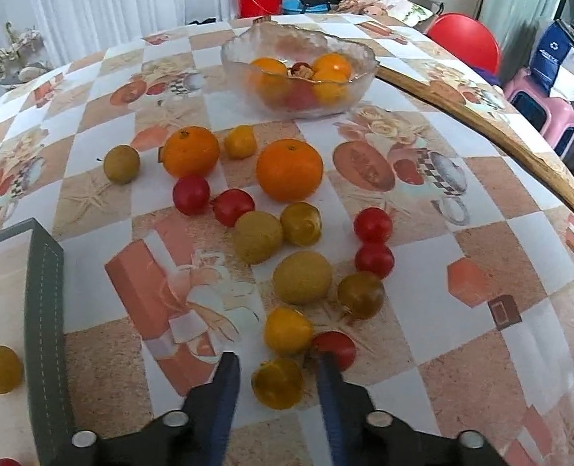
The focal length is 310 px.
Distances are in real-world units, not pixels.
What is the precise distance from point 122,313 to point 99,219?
72 mm

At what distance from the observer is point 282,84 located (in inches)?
7.69

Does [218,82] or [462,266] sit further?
[218,82]

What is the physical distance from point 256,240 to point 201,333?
0.052m

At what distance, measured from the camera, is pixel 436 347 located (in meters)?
0.138

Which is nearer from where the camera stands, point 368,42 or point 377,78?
point 377,78

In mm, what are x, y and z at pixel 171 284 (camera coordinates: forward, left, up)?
(151, 60, -26)

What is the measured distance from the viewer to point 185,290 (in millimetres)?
150

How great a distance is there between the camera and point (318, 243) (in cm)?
16.9

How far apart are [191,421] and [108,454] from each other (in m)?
0.026

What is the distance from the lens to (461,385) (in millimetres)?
126

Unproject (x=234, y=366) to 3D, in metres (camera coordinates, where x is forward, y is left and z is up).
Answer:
(0.101, 0.019, -0.047)

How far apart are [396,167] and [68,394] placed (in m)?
0.250

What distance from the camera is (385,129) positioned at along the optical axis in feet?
0.785

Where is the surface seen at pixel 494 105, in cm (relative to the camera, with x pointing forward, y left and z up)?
(29.7, -25.3, 17.0)

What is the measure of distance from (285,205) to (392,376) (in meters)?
0.112

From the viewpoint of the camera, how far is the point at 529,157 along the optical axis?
231 millimetres

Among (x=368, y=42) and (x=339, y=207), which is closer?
(x=339, y=207)

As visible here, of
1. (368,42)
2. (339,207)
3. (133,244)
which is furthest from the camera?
(368,42)

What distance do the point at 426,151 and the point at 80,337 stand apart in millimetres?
270

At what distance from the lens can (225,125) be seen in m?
0.230

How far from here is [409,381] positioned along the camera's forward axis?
12.8cm

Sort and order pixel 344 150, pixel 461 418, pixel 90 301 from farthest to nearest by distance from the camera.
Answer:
pixel 344 150 > pixel 90 301 > pixel 461 418
